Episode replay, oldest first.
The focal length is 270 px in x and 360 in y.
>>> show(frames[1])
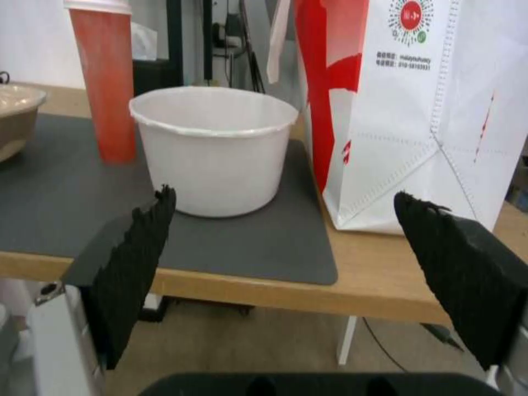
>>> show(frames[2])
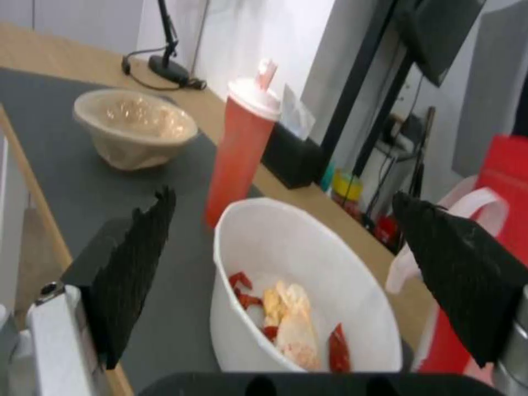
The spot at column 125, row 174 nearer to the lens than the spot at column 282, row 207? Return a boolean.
false
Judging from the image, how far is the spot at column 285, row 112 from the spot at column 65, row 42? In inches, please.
26.0 inches
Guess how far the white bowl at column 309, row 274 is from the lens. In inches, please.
16.1 inches
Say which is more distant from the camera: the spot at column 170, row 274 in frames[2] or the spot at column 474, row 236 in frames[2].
the spot at column 170, row 274 in frames[2]
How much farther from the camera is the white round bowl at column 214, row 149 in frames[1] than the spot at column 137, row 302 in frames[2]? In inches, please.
7.8 inches
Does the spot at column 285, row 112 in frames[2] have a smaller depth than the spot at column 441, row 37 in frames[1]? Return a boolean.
false
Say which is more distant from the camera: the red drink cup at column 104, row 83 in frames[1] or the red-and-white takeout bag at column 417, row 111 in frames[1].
the red drink cup
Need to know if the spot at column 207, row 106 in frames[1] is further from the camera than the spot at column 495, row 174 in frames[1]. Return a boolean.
true
